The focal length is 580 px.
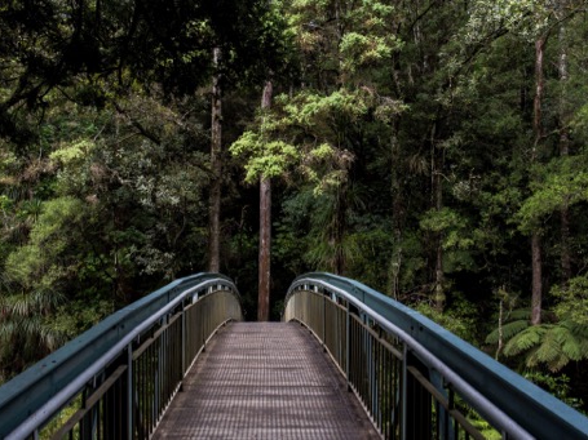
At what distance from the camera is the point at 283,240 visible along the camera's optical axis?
25261 mm

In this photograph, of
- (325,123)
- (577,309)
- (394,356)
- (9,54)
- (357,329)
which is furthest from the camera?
(325,123)

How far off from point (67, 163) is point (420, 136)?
1124cm

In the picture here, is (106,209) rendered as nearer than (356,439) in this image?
No

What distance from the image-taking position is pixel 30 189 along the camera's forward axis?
66.2 feet

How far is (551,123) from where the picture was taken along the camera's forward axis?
1747 centimetres

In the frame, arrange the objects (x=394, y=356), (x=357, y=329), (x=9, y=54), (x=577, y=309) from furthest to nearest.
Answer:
(x=577, y=309) → (x=9, y=54) → (x=357, y=329) → (x=394, y=356)

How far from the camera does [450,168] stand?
18.8m

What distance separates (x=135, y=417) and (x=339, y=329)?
3.55m

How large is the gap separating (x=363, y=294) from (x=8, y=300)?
14.4 m

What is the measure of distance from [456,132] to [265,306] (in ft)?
30.7

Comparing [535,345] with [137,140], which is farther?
[137,140]

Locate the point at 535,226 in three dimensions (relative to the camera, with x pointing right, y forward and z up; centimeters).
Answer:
(638, 1571, -17)

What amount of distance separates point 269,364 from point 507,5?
29.9 ft

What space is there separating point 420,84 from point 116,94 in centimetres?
1226

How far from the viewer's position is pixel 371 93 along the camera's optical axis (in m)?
16.3

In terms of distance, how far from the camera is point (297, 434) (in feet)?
15.5

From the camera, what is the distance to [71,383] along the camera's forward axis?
7.95ft

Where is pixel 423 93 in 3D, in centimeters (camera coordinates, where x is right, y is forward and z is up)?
(388, 1773, 382)

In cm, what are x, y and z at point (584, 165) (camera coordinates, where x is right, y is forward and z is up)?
(720, 1481, 135)

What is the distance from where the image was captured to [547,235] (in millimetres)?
17751

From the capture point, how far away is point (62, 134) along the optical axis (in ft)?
67.2

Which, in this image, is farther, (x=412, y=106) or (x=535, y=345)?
(x=412, y=106)
